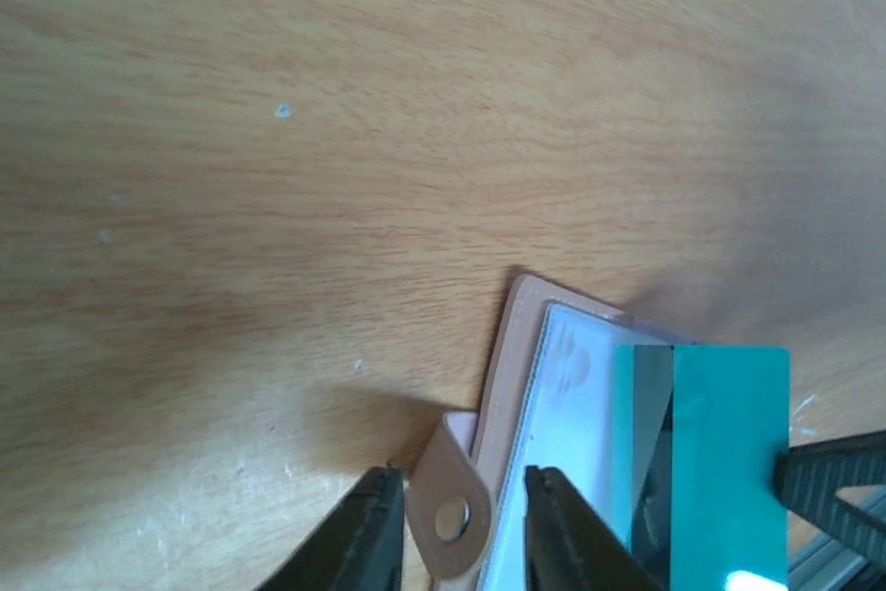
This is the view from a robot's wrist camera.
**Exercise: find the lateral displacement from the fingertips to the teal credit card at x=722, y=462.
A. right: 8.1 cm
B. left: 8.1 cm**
A

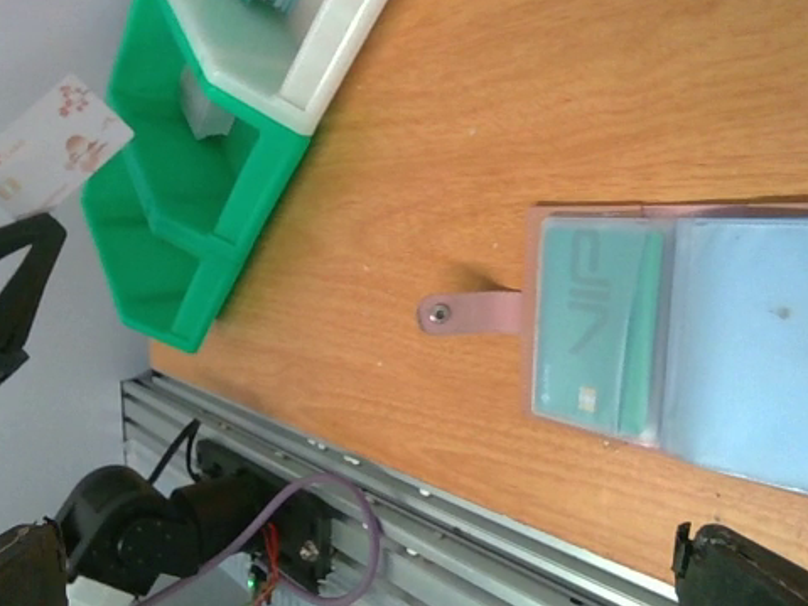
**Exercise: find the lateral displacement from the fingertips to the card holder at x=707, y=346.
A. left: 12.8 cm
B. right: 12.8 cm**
B

